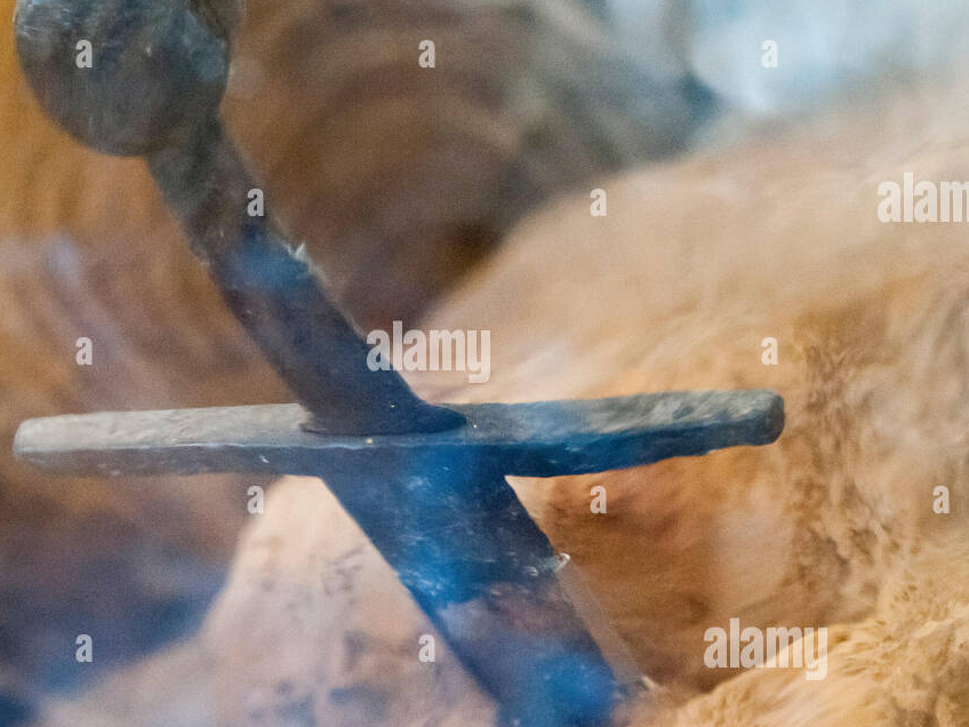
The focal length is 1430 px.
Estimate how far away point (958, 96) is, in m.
0.50
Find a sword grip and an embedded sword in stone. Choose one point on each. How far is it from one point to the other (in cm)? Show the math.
Sword grip: at (281, 297), depth ≈ 31.3 cm
Embedded sword in stone: at (325, 356), depth ≈ 32.5 cm
Offset in the image plane ≈ 1.5 cm
Depth offset = 32.5 - 31.3 = 1.2 cm
Distance = sqrt(offset in the image plane^2 + depth offset^2) = sqrt(1.5^2 + 1.2^2) = 1.9 cm
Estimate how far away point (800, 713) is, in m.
0.37
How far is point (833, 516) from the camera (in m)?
0.41
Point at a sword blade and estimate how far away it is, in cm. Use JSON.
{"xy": [496, 600], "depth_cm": 37.9}
